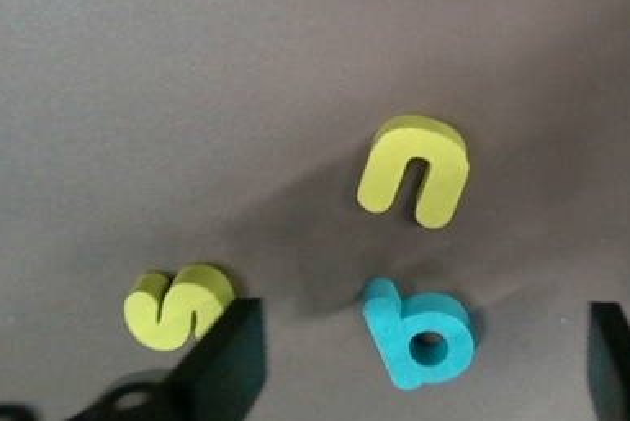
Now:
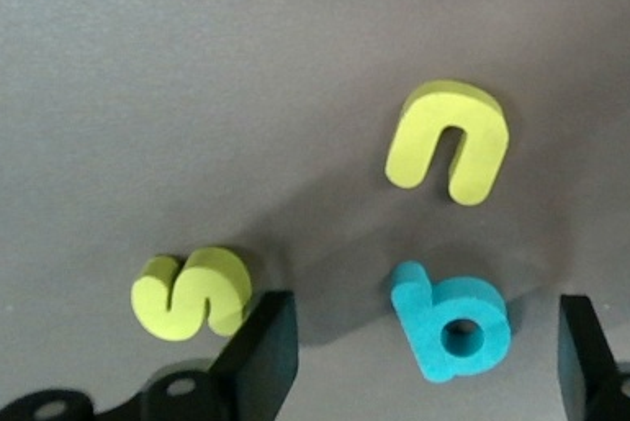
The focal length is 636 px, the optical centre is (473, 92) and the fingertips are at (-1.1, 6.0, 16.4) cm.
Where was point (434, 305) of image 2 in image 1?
[403, 319]
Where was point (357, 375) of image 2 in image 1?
[331, 384]
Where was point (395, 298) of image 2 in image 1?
[366, 313]
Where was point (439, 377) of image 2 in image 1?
[408, 385]
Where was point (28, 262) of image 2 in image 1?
[29, 278]
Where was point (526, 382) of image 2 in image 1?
[489, 389]
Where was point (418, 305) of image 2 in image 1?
[388, 319]
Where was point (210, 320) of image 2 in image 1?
[196, 331]
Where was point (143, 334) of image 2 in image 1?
[134, 344]
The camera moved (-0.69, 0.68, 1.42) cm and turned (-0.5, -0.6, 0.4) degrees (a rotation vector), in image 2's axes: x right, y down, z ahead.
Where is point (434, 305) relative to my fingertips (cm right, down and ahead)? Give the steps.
In image 1: (403, 319)
Lens distortion: small
Without the rotation = (403, 319) rotated by (0.5, 0.6, -0.4) degrees = (411, 313)
Shift in x = 411 − 434 = -23 px
Pixels from centre = 411 − 473 = -62 px
Depth = (focal length × move right − pixels from centre × move ahead) ÷ shift = (636 × (-0.69) − (-62) × 1.42) ÷ (-23) = (-438.84 − (-88.04)) ÷ (-23) = -350.8 ÷ (-23) = 15.3 cm
Right of the camera = (x − centre x) × depth ÷ focal length = (434 − 473) × 15.3 ÷ 636 = -0.9 cm
Down from the camera = (y − centre y) × depth ÷ focal length = (305 − 92) × 15.3 ÷ 636 = 5.1 cm
From the fingertips = (right, down, depth) − fingertips = (-0.9, 5.1, 15.3) − (-1.1, 6.0, 16.4) = (0.2, -0.9, -1.1) cm
Would closing now pinch that exact spot? yes
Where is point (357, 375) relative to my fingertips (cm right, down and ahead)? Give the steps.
In image 1: (331, 384)
Lens distortion: small, but there's too little parallax to triangulate reliably
Estimated depth ≈ 16.4 cm
Right of the camera = (x − centre x) × depth ÷ focal length = (357 − 473) × 16.4 ÷ 636 = -3.0 cm
Down from the camera = (y − centre y) × depth ÷ focal length = (375 − 92) × 16.4 ÷ 636 = 7.3 cm
From the fingertips = (right, down, depth) − fingertips = (-3.0, 7.3, 16.4) − (-1.1, 6.0, 16.4) = (-1.9, 1.3, 0.0) cm
Would closing now pinch that exact spot? maybe
